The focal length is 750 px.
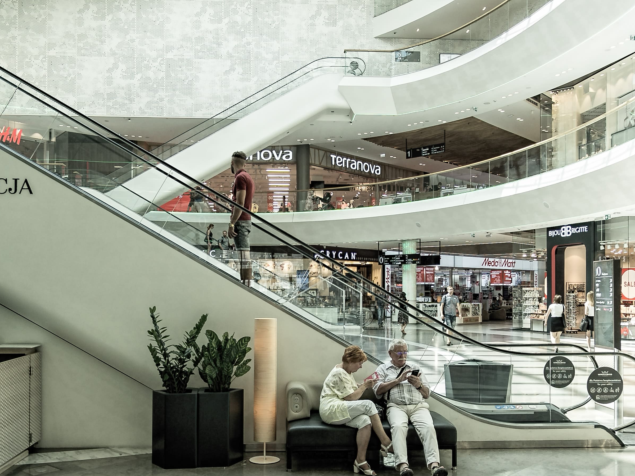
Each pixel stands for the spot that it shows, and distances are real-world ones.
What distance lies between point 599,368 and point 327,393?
9.56ft

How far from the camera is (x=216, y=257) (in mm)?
8433

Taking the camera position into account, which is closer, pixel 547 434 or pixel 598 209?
pixel 547 434

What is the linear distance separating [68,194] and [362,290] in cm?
362

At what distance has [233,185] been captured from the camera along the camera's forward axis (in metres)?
10.6

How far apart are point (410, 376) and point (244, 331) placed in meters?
1.79

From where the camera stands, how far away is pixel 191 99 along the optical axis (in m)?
26.9

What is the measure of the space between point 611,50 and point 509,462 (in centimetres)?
1429

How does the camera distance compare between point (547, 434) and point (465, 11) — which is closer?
point (547, 434)

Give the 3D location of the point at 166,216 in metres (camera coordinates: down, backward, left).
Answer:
(-0.25, -8.42, 1.68)

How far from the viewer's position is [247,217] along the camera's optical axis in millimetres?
9180

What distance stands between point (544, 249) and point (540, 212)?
8.00 metres

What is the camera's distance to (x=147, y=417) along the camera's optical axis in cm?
778

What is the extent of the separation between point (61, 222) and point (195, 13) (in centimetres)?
2143

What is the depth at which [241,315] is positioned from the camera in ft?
24.8

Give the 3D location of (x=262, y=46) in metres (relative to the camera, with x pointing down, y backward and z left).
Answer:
(-6.97, -27.19, 1.97)

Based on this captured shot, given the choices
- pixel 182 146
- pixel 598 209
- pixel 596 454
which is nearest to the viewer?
pixel 596 454

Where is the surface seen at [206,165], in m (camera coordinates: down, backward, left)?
(-2.14, -22.02, 3.24)

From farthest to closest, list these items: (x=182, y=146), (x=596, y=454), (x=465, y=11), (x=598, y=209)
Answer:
(x=465, y=11) > (x=182, y=146) > (x=598, y=209) > (x=596, y=454)

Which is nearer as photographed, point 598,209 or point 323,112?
point 598,209

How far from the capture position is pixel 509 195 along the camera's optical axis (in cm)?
2004

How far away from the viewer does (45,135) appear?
26.1ft

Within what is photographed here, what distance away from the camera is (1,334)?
787cm
